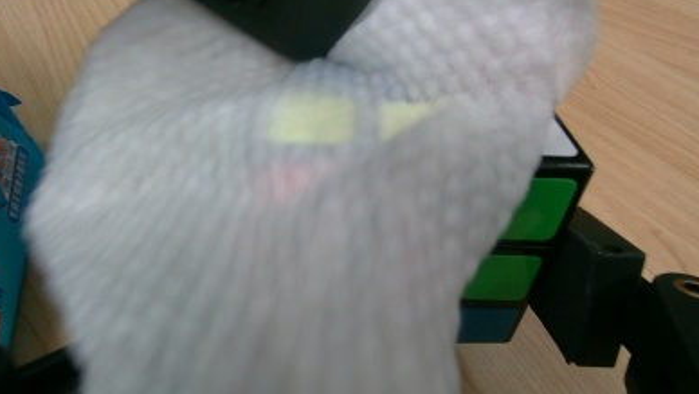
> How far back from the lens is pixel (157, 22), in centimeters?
7.2cm
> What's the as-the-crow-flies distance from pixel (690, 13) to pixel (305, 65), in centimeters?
29.3cm
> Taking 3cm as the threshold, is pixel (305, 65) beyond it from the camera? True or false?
true
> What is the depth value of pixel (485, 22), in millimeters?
60mm
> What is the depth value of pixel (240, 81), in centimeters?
7.0cm
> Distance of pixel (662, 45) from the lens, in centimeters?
22.0cm
